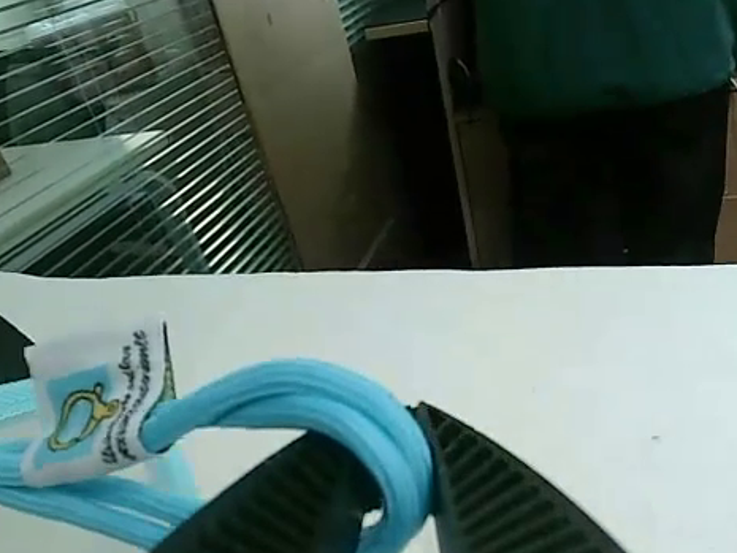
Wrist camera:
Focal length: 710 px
Does the photo show a white table?
yes

What distance separates the wooden panel located at <273, 87> from the camera? No need to be exact.
approx. 53 inches

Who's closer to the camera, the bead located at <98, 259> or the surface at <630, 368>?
This photo doesn't show any bead.

